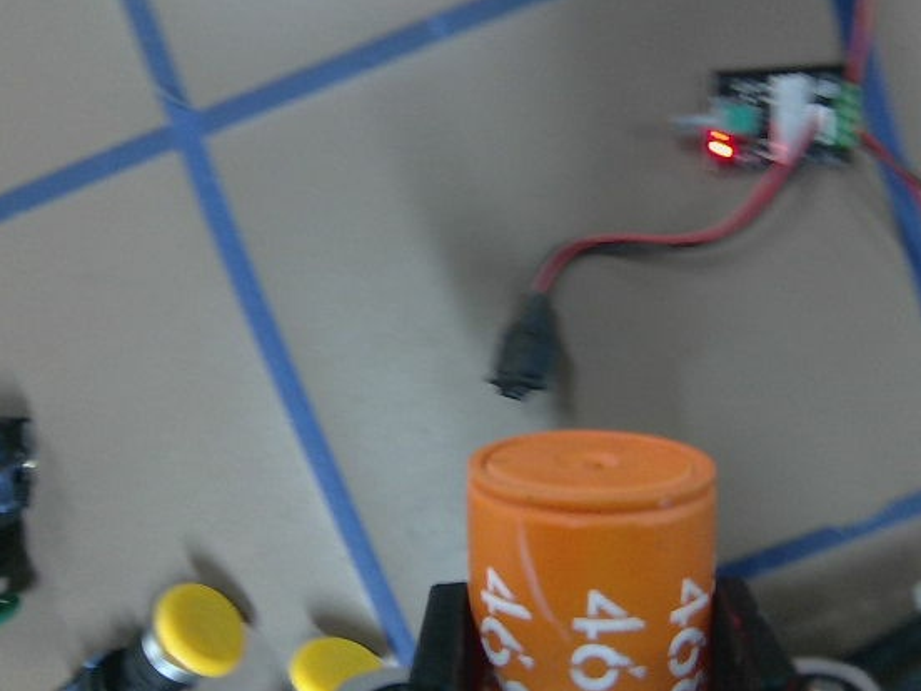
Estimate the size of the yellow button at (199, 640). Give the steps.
Actual size ≈ 3.2 cm
Endpoints: (199, 585), (199, 675)
Size in the image = 675 - 585 = 90 px
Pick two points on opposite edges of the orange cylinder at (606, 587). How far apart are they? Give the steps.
Actual size ≈ 4.1 cm
Endpoints: (469, 587), (711, 587)
Size in the image = 711 - 469 = 242 px
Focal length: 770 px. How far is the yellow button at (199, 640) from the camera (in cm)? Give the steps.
Distance from the camera = focal length × actual size / size in the image = 770 × 3.2 / 90 = 27.4 cm
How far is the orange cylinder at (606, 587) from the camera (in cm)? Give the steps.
Distance from the camera = focal length × actual size / size in the image = 770 × 4.1 / 242 = 13.0 cm
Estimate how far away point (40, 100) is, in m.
0.27
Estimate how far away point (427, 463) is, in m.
0.29
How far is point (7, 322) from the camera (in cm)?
28.3
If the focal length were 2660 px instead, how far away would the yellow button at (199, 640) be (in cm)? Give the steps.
Distance from the camera = focal length × actual size / size in the image = 2660 × 3.2 / 90 = 94.6 cm
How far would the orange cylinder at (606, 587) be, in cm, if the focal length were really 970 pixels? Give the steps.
Distance from the camera = focal length × actual size / size in the image = 970 × 4.1 / 242 = 16.4 cm
